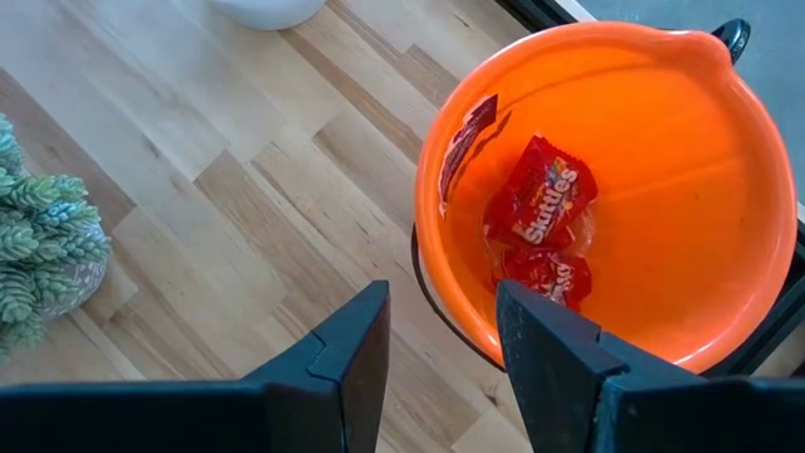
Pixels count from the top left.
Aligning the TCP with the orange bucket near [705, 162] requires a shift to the right.
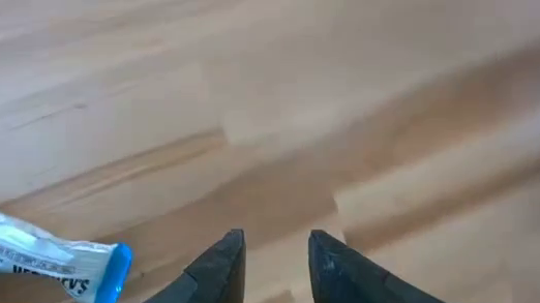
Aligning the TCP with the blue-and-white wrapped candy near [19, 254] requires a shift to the left.
